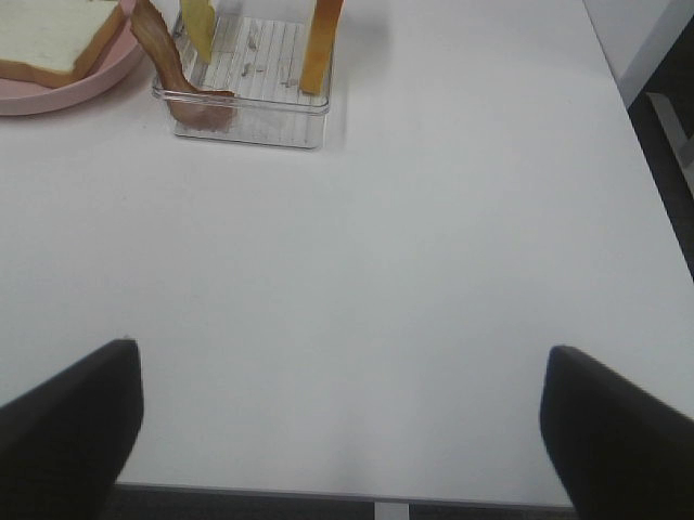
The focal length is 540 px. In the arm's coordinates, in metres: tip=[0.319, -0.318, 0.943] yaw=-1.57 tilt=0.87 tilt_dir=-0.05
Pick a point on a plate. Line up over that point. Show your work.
Plate: at (23, 98)
Where the gripper would land: (318, 478)
Gap right in the image ≈ -0.225 m
Gap up in the image ≈ 0.263 m
Image right, in the arm's axes = (cos(yaw), sin(yaw)) = (cos(-1.57), sin(-1.57)) = (0.001, -1.000)
Image up, in the arm's axes = (-sin(yaw), cos(yaw)) = (1.000, 0.001)
Move = gap right · image right + gap up · image up = -0.225 · (0.001, -1.000) + 0.263 · (1.000, 0.001) = (0.263, 0.225) m
Target = tip + move = (0.319, -0.318) + (0.263, 0.225) = (0.582, -0.093) m
Length of the move = √(0.263² + 0.225²) = 0.346 m
Lined up to begin with (within 0.02 m)? 0.346 ≥ 0.02, so no
